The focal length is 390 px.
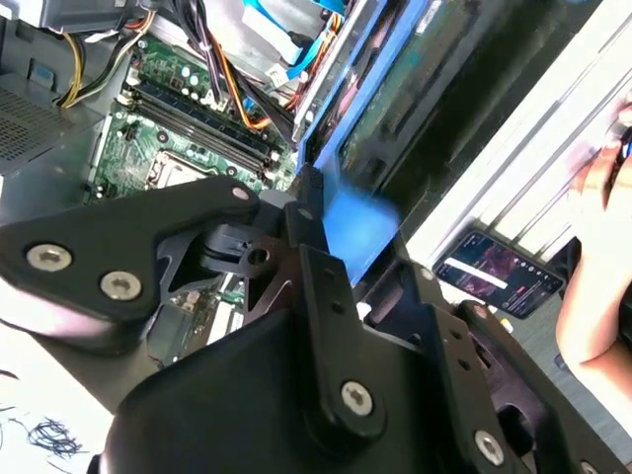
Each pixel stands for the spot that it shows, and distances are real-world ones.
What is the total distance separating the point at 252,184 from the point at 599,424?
247.0 cm

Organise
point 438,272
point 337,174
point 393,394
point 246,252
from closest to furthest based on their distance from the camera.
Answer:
point 393,394, point 246,252, point 337,174, point 438,272

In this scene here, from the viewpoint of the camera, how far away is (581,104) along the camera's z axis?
39.0 centimetres

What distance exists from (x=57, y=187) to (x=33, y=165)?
0.237ft

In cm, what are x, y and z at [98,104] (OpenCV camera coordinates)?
(-21.3, -12.8, 38.1)

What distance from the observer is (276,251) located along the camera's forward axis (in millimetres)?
107

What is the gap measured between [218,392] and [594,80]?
1.523ft

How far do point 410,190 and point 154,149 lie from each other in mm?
334

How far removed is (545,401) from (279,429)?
66 mm

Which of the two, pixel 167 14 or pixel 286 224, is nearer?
pixel 286 224

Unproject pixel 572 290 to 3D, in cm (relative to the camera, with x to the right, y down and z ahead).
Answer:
(34.2, 7.5, 51.4)

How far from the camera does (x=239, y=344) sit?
71 millimetres

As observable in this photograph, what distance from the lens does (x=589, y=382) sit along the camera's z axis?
613 millimetres

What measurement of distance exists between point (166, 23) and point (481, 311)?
1.167 feet

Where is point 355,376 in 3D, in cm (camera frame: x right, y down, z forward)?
(0.7, 2.5, 6.8)

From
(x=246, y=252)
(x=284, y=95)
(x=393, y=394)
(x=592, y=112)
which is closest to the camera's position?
(x=393, y=394)

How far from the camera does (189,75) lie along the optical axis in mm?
356

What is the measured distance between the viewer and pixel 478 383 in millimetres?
81

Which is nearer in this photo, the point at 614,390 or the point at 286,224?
the point at 286,224

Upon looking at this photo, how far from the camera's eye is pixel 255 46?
0.36 meters

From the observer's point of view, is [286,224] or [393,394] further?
[286,224]

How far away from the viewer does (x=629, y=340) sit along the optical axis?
0.57 meters

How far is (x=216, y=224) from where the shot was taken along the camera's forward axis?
0.320 ft
